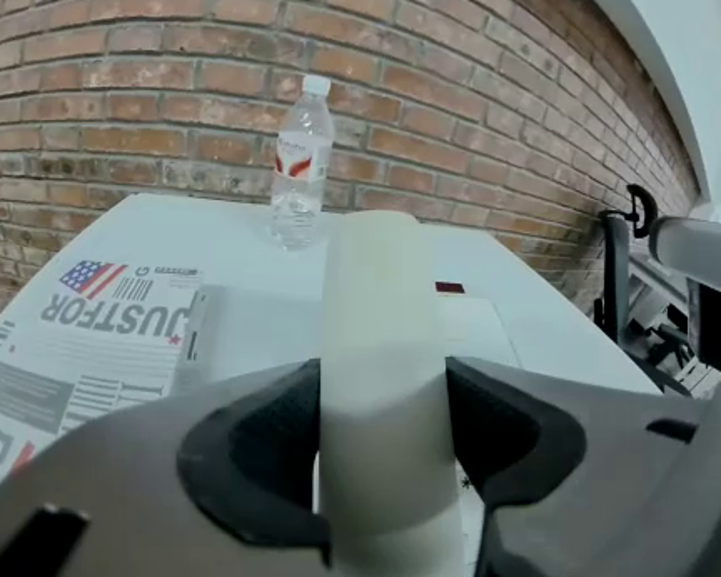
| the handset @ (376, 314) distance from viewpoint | 4 inches |
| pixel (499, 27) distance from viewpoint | 11 inches |
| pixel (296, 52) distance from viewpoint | 11 inches |
